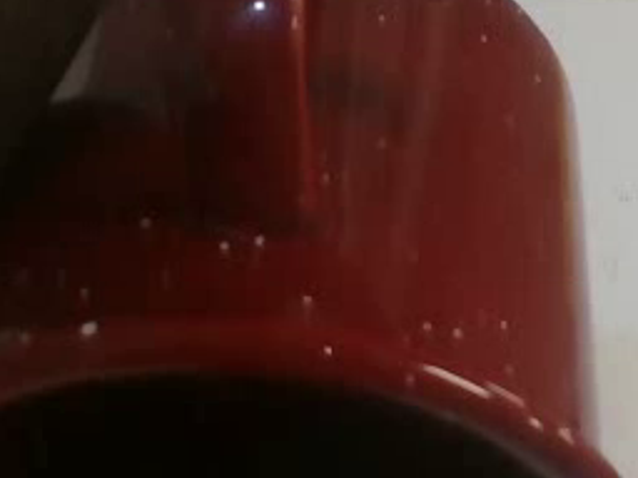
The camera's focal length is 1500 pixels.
* **depth of the spot at pixel 71,347:** 15.3 cm
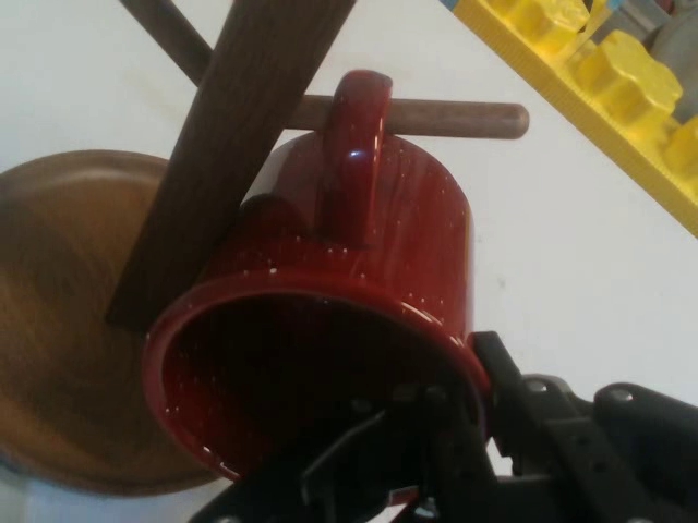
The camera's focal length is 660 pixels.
* **depth of the spot at pixel 187,411:** 18.3 cm
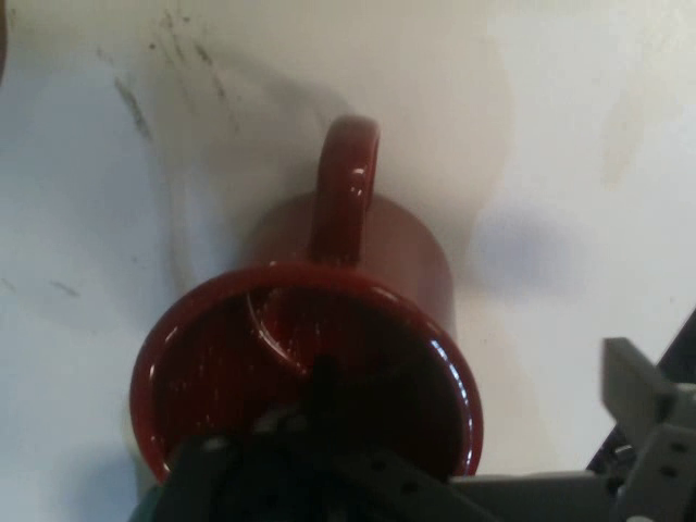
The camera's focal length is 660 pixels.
* **depth of the spot at pixel 127,290:** 28.3 cm
